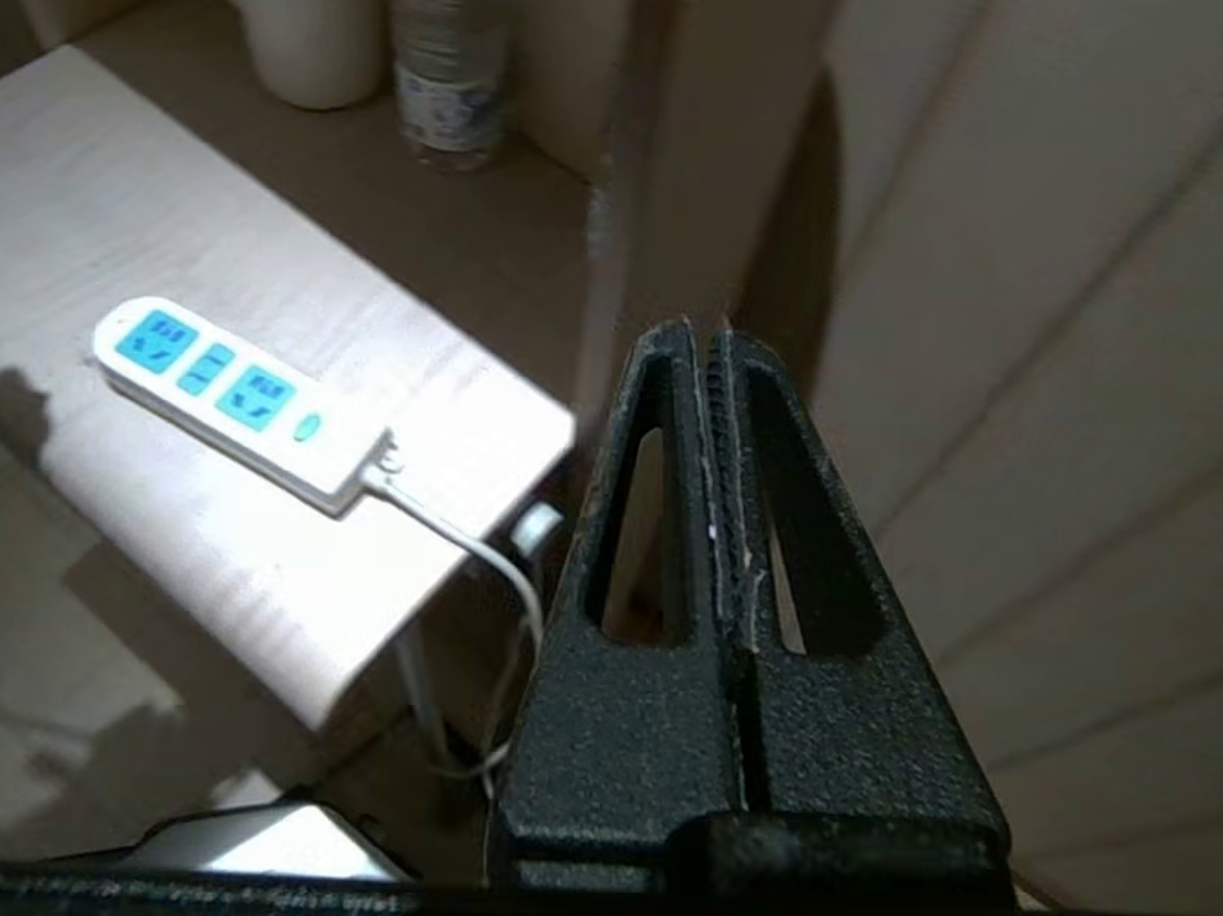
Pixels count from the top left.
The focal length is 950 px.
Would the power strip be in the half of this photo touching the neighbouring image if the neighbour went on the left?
yes
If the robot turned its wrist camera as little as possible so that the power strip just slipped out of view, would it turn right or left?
right
